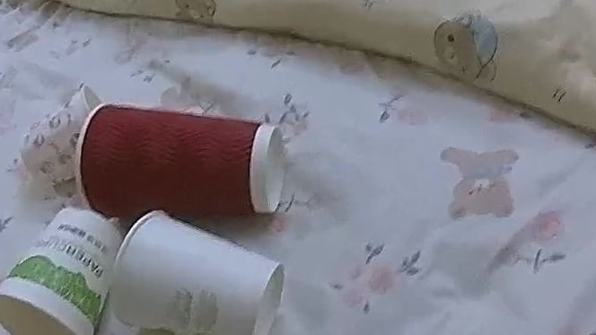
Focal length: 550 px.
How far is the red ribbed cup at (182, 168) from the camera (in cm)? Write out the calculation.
Actual size: about 13.7 cm
Endpoints: (76, 156), (281, 180)
Size in the image = sqrt((281 - 76)^2 + (180 - 156)^2) = 206 px
Depth = focal length * actual size / size in the image = 550 * 13.7 / 206 = 36.6 cm
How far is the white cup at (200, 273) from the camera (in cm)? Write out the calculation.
Actual size: about 5.7 cm
Endpoints: (176, 333), (217, 236)
Size in the image = sqrt((217 - 176)^2 + (333 - 236)^2) = 105 px
Depth = focal length * actual size / size in the image = 550 * 5.7 / 105 = 29.9 cm
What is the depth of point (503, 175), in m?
0.325
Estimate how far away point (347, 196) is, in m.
0.353
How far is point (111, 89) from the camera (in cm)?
52.8
